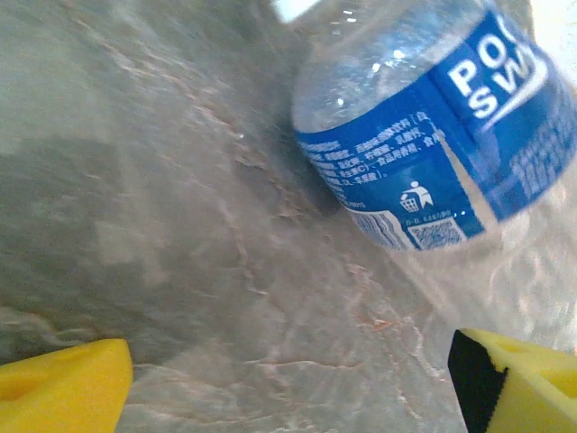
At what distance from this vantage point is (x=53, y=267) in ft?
0.282

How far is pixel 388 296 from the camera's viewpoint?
150mm

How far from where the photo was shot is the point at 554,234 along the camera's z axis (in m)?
0.231

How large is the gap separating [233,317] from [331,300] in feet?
0.131

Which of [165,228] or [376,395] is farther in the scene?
[376,395]

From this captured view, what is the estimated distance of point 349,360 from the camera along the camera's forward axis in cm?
14.1

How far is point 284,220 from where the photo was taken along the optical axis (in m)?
0.120

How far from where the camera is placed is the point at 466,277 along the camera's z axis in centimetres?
18.1

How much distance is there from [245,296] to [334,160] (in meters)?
0.053

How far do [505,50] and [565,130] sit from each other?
2.6 cm

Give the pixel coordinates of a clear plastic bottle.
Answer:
(434, 117)

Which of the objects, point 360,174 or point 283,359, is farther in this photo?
point 283,359

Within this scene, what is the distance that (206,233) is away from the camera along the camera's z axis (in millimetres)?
106

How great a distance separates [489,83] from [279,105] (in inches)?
2.41

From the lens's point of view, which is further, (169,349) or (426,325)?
(426,325)

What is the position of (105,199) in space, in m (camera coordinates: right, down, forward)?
(-0.046, -0.005, 0.091)

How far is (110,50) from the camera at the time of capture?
88 millimetres

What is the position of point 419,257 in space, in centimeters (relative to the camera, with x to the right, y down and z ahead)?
(6.1, 1.8, 15.9)
